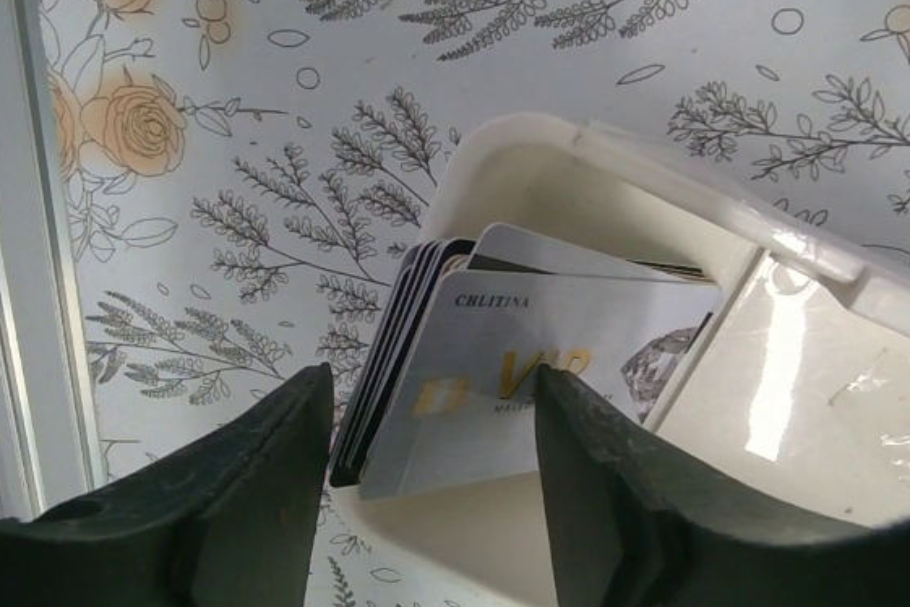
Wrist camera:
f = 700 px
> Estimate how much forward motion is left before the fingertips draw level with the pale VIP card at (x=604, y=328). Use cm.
0.7
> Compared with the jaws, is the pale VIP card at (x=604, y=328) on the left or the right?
right
